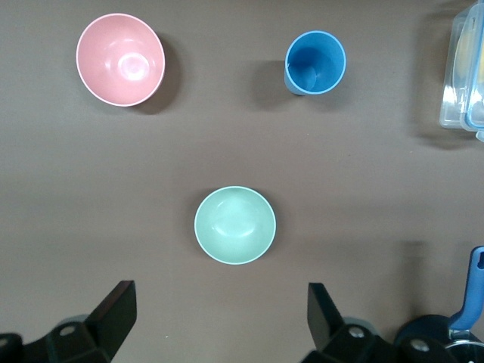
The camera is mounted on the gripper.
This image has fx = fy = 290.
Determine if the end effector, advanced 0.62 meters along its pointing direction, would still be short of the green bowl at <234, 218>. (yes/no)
no

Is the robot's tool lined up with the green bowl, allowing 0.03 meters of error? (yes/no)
no

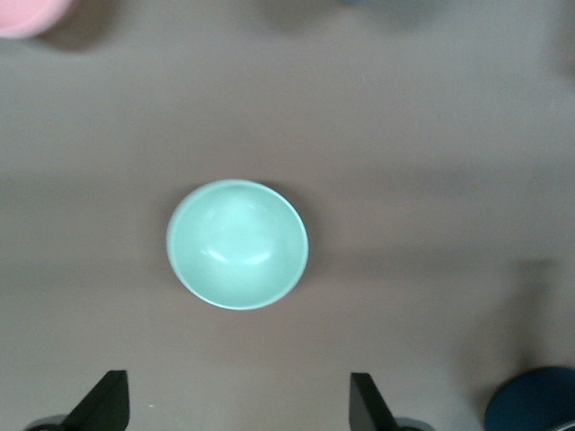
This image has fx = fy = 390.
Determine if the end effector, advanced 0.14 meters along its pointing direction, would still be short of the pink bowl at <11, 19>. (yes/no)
yes

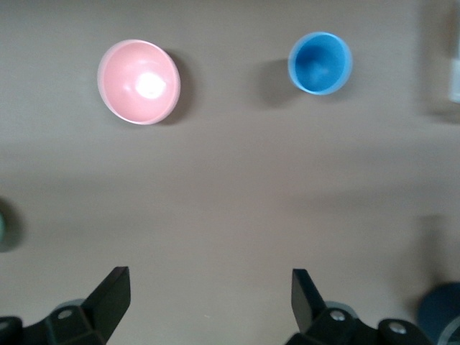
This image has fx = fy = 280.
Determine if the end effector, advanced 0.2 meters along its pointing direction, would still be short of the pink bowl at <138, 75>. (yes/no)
yes

